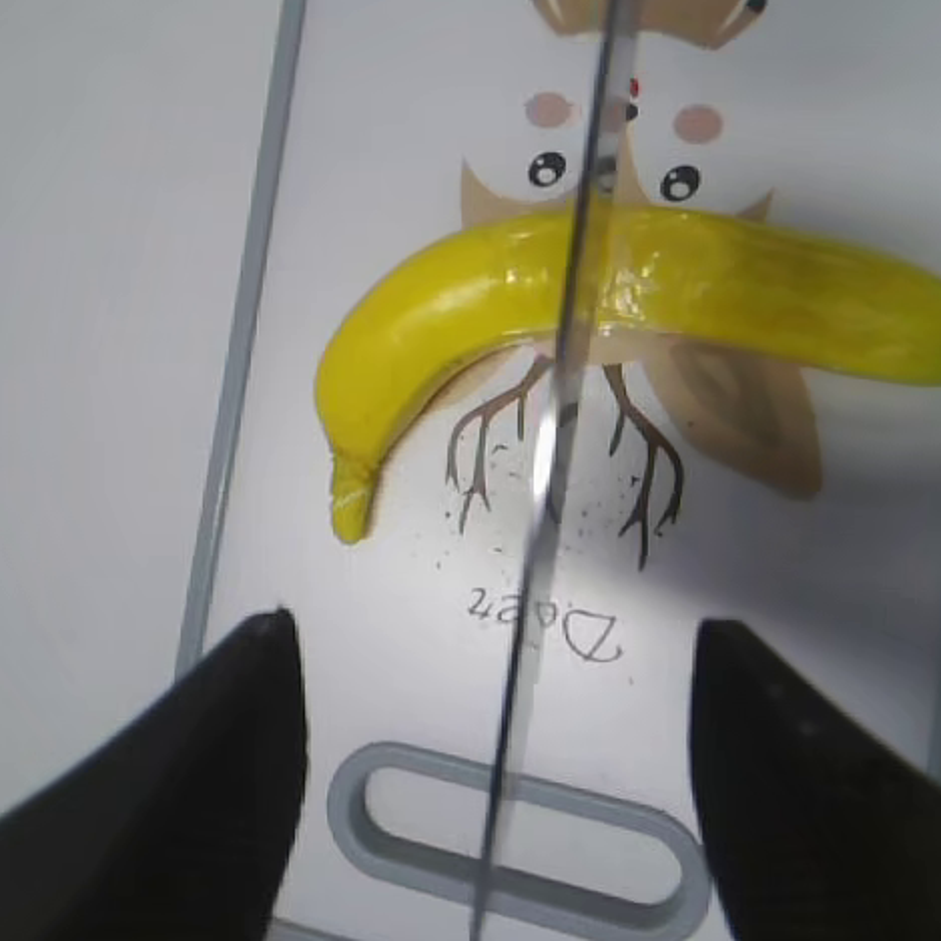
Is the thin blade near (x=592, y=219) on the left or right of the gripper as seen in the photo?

right

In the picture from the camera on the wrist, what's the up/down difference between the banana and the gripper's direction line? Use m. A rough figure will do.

0.02 m up

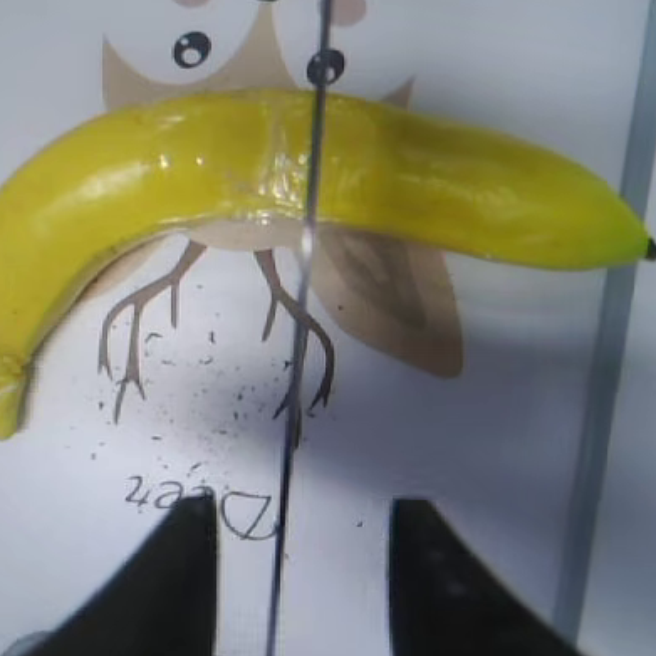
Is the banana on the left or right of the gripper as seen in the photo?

left

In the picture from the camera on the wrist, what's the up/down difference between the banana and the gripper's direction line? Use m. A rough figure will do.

0.04 m up

